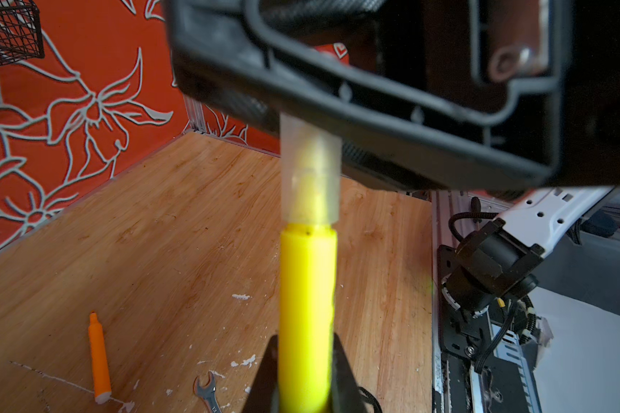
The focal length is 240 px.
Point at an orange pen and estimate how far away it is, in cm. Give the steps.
Pixel: (99, 358)
Edges: (94, 312), (103, 403)
Span in the image = sqrt((103 - 94)**2 + (403 - 312)**2) = 91 px
Real span ~ 11.6 cm
Depth = focal length * real span / span in the image = 240 * 11.6 / 91 = 30.6 cm
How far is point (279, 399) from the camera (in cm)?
7.0
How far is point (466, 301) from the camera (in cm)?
37.5
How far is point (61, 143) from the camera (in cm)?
48.5
